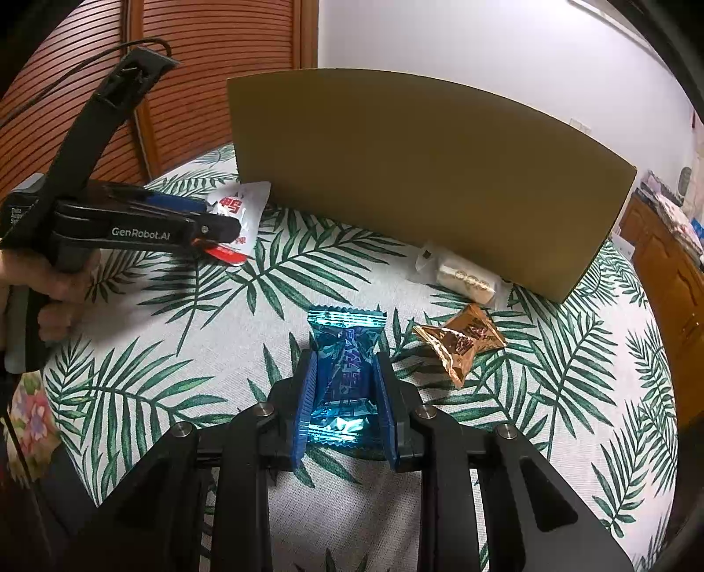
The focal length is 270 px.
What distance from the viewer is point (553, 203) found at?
0.122 metres

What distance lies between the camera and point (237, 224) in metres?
0.183

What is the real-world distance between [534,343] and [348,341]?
0.123 metres

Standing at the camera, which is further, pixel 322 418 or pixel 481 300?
pixel 481 300

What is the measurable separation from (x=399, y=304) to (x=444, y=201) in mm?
74

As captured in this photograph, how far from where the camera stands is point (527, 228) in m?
0.143

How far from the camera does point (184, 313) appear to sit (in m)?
0.147

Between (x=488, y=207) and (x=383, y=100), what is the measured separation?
0.306ft

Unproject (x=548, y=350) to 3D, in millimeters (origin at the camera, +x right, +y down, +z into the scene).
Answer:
(132, 38, 136)

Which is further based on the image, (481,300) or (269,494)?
(481,300)

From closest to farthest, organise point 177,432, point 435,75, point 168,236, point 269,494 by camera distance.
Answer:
point 177,432, point 269,494, point 168,236, point 435,75

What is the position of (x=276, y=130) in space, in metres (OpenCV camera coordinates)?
(-0.053, -0.125, 0.178)

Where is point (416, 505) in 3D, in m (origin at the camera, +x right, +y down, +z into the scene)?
(0.030, 0.088, 0.083)

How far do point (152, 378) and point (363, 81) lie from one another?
0.209 metres

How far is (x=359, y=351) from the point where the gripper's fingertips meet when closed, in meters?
0.020

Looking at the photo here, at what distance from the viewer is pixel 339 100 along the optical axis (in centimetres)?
14.2

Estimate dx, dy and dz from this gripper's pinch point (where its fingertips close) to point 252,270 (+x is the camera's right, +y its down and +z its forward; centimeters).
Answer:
(-6.4, -5.1, 4.6)

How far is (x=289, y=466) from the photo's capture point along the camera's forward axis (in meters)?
0.062

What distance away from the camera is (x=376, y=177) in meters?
0.174

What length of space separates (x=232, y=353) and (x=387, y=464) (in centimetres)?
9.4

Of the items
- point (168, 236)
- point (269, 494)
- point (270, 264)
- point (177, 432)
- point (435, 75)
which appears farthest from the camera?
point (435, 75)

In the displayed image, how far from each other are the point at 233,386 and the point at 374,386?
0.068 m

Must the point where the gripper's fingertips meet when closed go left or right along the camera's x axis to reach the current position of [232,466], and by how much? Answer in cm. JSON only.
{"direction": "left", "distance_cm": 2.9}

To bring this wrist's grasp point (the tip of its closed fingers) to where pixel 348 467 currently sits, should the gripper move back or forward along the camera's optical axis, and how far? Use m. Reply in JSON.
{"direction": "back", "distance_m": 0.033}

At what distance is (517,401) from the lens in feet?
0.376

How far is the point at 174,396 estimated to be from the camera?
0.360ft

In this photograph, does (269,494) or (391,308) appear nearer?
(269,494)
